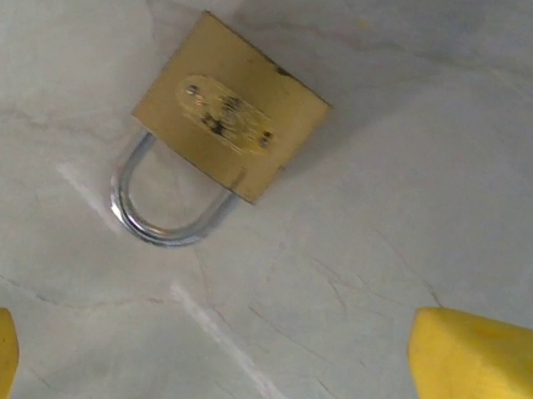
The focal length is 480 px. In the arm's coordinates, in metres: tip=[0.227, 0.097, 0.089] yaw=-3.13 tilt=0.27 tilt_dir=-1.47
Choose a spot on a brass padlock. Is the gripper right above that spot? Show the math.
Brass padlock: pixel (222, 104)
Going straight down, the gripper lands at: (216, 216)
Gap right in the picture ≈ 0.001 m
Gap up in the picture ≈ 0.041 m
Picture right, in the arm's axes = (cos(yaw), sin(yaw)) = (cos(-3.13), sin(-3.13)) = (-1.000, -0.012)
Picture up, in the arm's axes = (-sin(yaw), cos(yaw)) = (0.012, -1.000)
Move = gap right * picture right + gap up * picture up = 0.001 * (-1.000, -0.012) + 0.041 * (0.012, -1.000) = (-0.001, -0.041) m
Target = tip + move = (0.227, 0.097) + (-0.001, -0.041) = (0.226, 0.056) m
Length of the move = sqrt((-0.001)^2 + (-0.041)^2) = 0.041 m
Lined up (within 0.02 m)? 0.041 >= 0.02, so no
